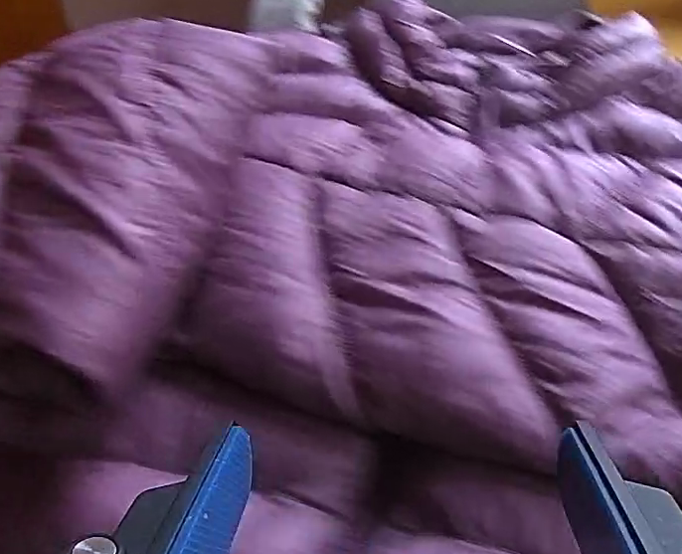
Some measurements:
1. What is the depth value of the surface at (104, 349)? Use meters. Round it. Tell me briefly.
0.15 meters, roughly.
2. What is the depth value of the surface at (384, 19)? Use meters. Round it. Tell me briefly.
0.33 meters, roughly.
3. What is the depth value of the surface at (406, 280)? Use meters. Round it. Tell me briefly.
0.18 meters, roughly.
